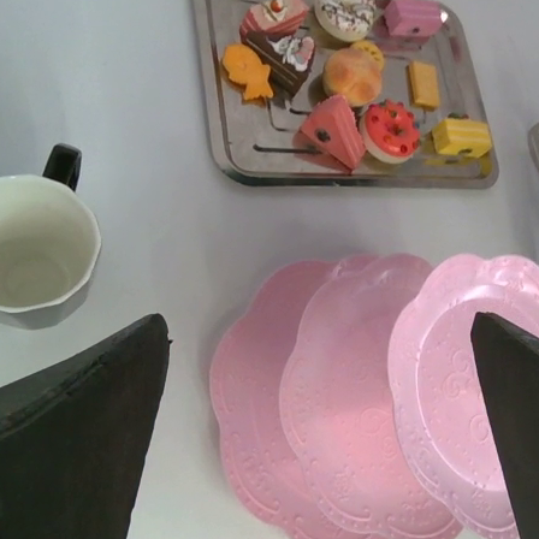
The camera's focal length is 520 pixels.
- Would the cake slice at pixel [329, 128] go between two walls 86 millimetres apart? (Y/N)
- Y
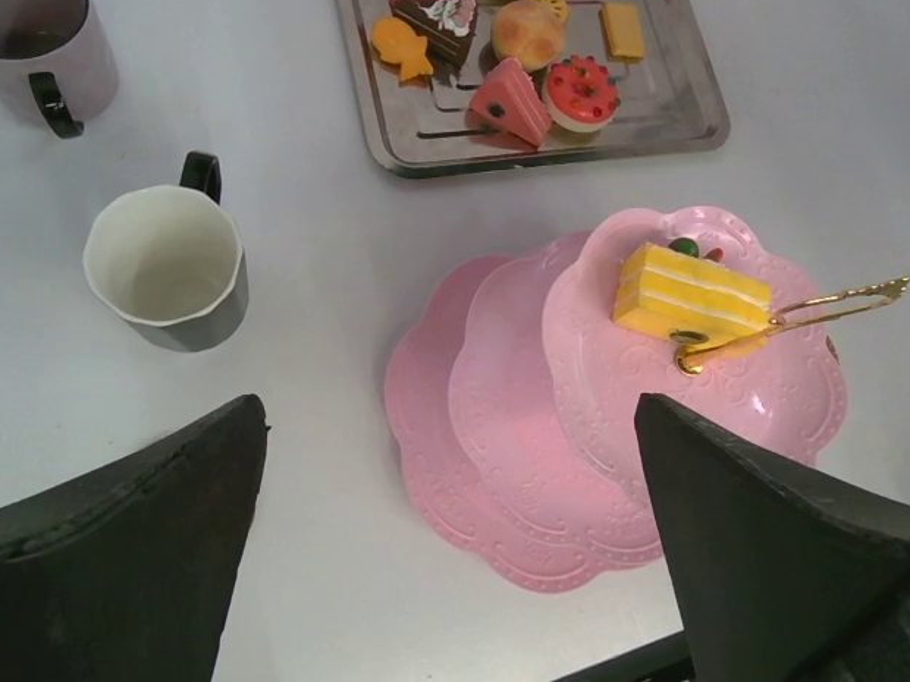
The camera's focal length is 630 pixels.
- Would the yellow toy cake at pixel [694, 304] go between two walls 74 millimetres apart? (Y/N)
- Y
